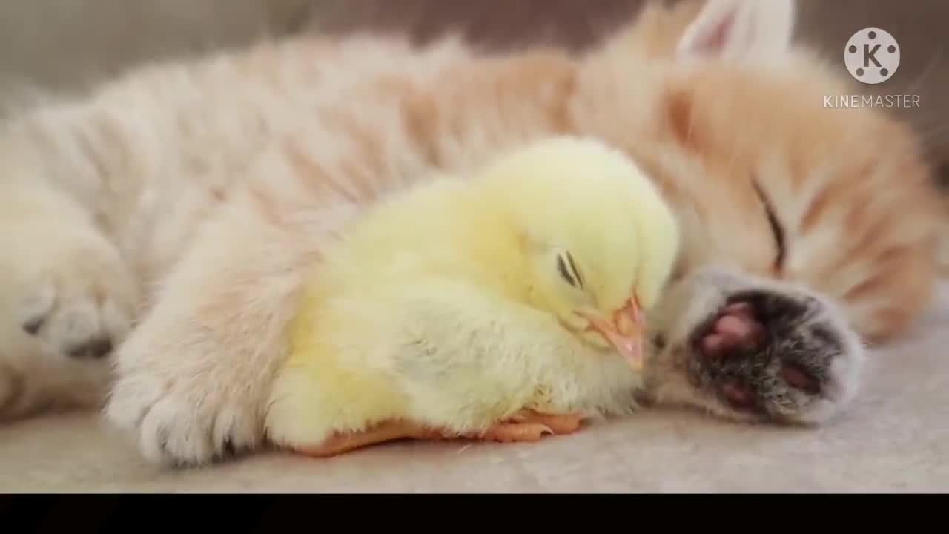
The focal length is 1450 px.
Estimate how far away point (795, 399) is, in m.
0.235
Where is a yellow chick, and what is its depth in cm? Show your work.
Position in the image: (480, 305)
Opposite edges: (266, 422), (670, 211)
Size in pixels = √((670 - 266)² + (422 - 211)²) = 456 px
Physical size ≈ 7.3 cm
Distance = focal length × physical size / size in pixels = 1450 × 7.3 / 456 = 23.2 cm
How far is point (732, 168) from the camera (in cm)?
27.0
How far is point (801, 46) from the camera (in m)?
0.299
